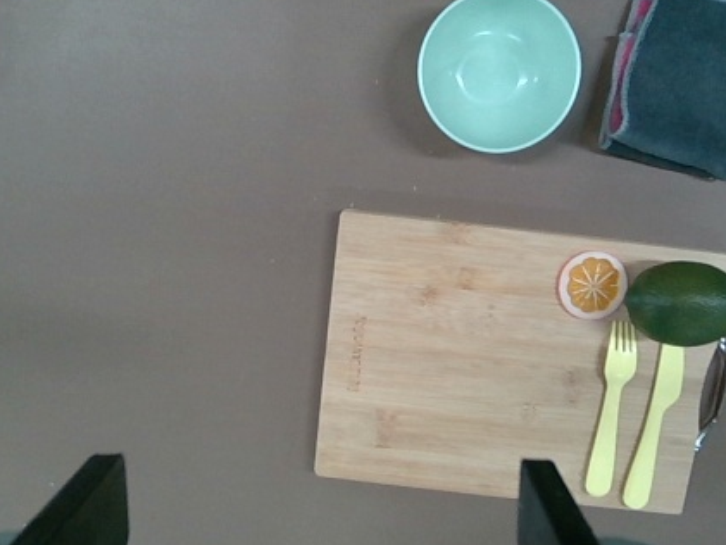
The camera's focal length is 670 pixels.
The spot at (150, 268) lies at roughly 23 in from the camera.
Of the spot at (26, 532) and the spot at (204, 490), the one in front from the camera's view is the spot at (26, 532).
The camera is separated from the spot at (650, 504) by 23 in.
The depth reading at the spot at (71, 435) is 24 in.
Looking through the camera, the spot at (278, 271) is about 23 in away.
